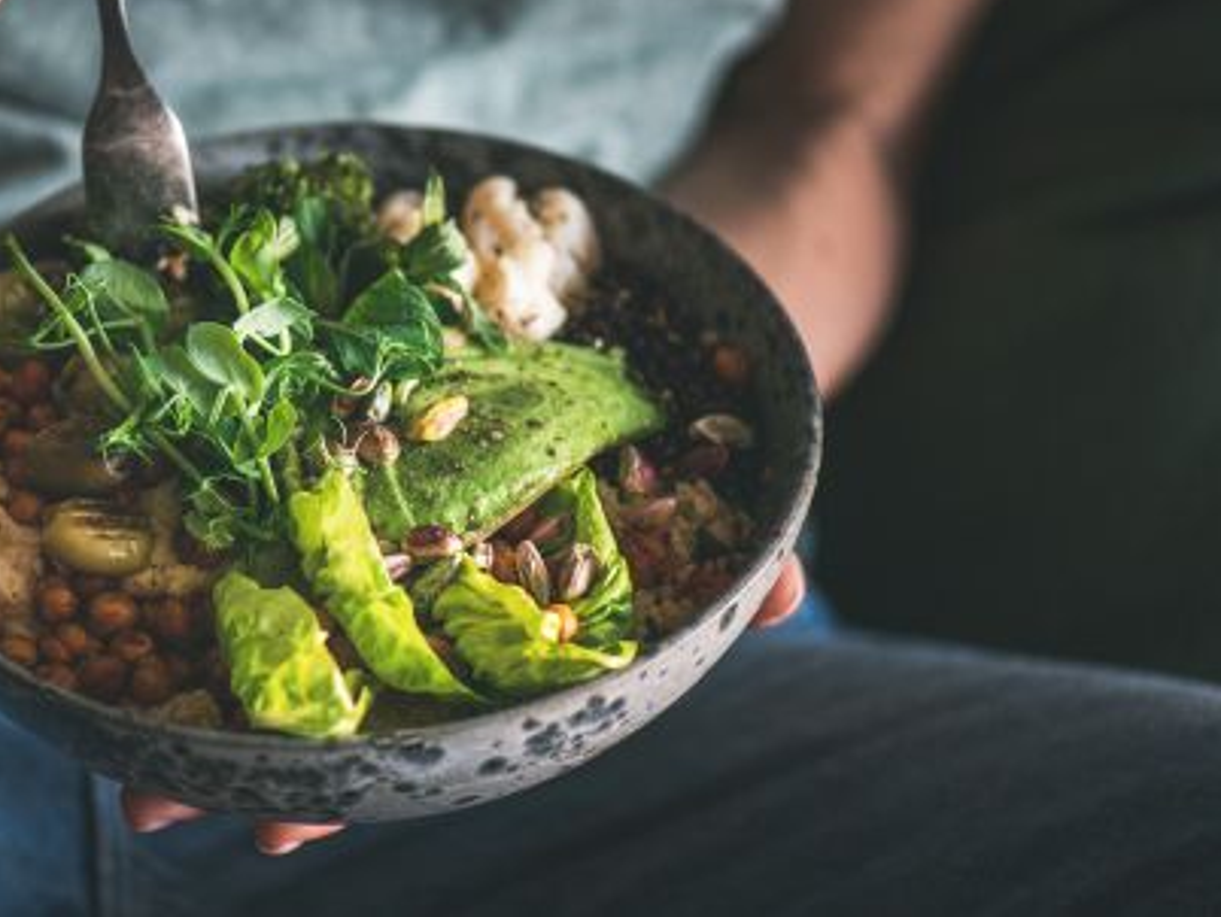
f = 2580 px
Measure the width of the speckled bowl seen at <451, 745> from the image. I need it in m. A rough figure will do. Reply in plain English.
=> To fit around the speckled bowl seen at <451, 745>, the fingers should spread 0.18 m.
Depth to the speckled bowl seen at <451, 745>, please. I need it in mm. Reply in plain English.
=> The camera sees the speckled bowl seen at <451, 745> at a depth of 514 mm.
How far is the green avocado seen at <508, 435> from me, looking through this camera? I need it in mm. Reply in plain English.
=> The range from the camera to the green avocado seen at <508, 435> is 560 mm.
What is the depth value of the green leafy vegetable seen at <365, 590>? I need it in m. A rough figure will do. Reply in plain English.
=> Looking through the camera, the green leafy vegetable seen at <365, 590> is about 0.52 m away.
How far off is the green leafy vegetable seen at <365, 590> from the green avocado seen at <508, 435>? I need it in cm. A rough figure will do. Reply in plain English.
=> distance from the green avocado seen at <508, 435> to the green leafy vegetable seen at <365, 590> is roughly 6 cm
